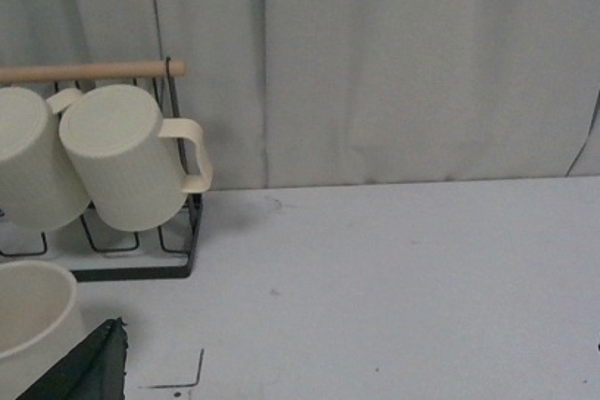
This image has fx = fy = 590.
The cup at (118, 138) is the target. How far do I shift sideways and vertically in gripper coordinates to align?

It's 13.5 cm left and 10.8 cm down in the gripper's frame.

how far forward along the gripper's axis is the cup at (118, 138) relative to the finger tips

Looks like 30.6 cm.

